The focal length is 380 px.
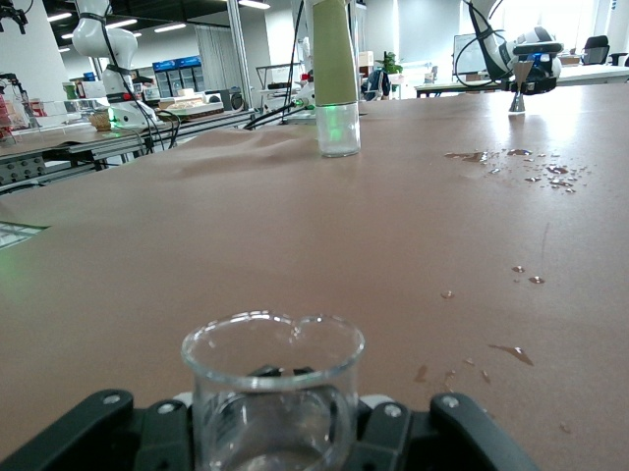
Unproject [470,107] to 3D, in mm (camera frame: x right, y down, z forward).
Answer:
(455, -386, 1125)

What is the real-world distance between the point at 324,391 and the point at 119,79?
1.756 m

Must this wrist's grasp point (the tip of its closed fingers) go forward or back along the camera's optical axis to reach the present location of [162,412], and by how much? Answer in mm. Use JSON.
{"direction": "back", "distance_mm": 56}

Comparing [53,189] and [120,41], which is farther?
[120,41]

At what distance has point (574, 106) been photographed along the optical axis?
36.74 inches

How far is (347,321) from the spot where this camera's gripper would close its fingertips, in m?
0.058

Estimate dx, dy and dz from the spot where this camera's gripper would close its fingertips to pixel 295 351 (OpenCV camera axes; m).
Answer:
(0.001, -0.008, 0.008)

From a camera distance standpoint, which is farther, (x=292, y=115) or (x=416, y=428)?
(x=292, y=115)

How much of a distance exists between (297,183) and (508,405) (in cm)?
39.0

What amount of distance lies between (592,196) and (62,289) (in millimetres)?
465

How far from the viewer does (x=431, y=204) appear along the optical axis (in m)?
0.380

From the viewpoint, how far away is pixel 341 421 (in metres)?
0.111

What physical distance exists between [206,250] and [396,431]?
0.831 ft

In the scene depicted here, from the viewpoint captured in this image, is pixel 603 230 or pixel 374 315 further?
pixel 603 230

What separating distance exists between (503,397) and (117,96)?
1774 millimetres

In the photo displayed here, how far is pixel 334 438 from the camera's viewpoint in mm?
93

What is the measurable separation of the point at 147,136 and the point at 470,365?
1604 millimetres

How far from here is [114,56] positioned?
1.490 m

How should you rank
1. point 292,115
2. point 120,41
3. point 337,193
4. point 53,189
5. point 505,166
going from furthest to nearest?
point 120,41, point 292,115, point 53,189, point 505,166, point 337,193

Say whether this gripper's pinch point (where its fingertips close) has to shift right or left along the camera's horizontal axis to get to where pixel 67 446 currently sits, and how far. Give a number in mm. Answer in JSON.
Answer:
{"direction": "left", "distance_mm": 46}

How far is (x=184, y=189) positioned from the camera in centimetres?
52.9

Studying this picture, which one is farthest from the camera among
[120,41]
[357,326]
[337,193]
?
[120,41]

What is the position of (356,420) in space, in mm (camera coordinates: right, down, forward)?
(12, 57, 117)

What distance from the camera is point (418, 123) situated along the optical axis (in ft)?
3.032

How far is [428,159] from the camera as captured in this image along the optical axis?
562mm

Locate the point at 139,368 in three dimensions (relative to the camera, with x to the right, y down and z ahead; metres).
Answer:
(-0.091, 0.067, 0.193)

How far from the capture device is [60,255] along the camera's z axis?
347 mm
